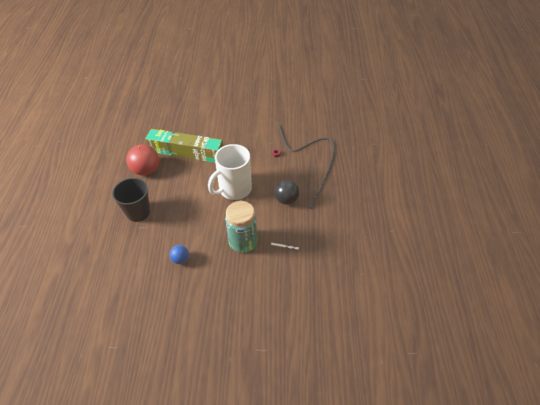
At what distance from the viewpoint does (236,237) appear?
94.4cm

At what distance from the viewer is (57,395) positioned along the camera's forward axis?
0.81 metres

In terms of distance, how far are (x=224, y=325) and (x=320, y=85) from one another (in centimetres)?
77.7

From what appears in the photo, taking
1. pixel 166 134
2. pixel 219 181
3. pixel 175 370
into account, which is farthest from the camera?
pixel 166 134

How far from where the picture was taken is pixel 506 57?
1431 mm

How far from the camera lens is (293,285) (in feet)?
3.09

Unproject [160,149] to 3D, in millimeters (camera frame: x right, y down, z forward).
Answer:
(-275, -134, 1171)

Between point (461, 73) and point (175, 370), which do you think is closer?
point (175, 370)

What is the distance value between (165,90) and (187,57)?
17.4cm

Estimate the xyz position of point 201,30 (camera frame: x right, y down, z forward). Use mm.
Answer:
(-229, -576, 1551)

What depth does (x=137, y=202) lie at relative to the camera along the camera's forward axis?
98.7cm

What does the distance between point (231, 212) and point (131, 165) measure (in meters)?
0.32

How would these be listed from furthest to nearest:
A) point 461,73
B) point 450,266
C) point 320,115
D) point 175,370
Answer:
1. point 461,73
2. point 320,115
3. point 450,266
4. point 175,370

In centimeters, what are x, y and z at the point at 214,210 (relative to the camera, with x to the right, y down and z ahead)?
(-12.6, 1.8, 106.6)

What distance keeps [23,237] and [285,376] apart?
0.65m

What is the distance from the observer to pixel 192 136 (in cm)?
115.7

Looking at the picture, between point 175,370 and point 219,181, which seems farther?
point 219,181

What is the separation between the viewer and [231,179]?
1030 mm

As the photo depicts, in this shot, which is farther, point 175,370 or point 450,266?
point 450,266

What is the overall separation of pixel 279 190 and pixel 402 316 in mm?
370

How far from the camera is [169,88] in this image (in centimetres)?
135.3

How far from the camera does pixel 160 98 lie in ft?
4.35

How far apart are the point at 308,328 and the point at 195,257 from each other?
11.11 inches
